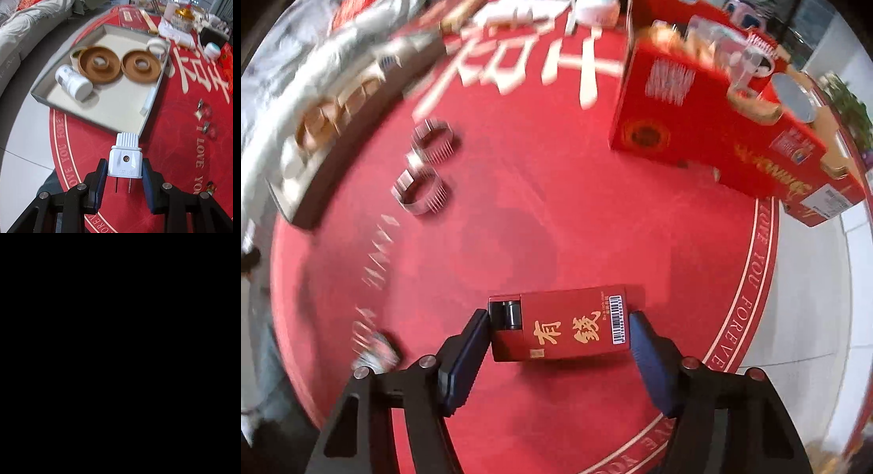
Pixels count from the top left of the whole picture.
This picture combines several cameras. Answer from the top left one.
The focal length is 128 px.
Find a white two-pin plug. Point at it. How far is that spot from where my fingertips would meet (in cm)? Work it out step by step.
Where the fingertips would meet: at (123, 163), depth ≈ 13.1 cm
White two-pin plug: at (125, 152), depth ≈ 10.7 cm
Ahead = object depth - fingertip depth = 10.7 - 13.1 = -2.4 cm
Right of the fingertips ≈ 0.1 cm
Down from the fingertips ≈ -1.6 cm
Straight-line distance = sqrt(ahead^2 + right^2 + down^2) = sqrt((-2.4)^2 + 0.1^2 + (-1.6)^2) = 2.9 cm
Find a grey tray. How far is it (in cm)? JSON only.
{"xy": [106, 113], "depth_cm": 21.0}
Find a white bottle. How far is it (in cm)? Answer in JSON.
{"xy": [73, 82], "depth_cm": 18.1}
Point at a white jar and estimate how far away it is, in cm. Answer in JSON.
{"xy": [157, 45], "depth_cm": 22.8}
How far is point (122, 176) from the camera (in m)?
0.100
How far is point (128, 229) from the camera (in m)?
0.154
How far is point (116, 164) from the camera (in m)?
0.103
